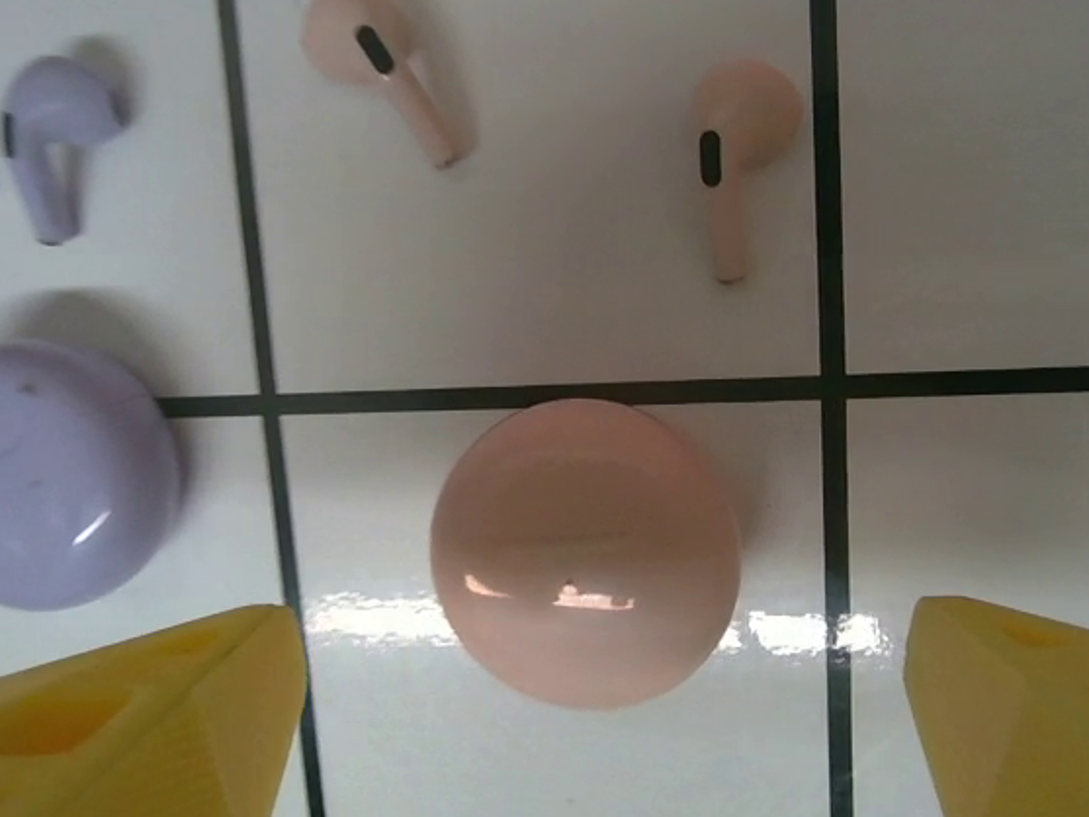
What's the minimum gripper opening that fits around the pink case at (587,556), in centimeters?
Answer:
Just about 4.9 cm.
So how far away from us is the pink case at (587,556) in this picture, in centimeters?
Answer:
It's about 11.7 cm away.
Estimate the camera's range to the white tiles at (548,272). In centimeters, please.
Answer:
Roughly 13.0 cm.
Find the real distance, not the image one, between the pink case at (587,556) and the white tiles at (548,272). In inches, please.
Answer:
It comes to 1.8 in.
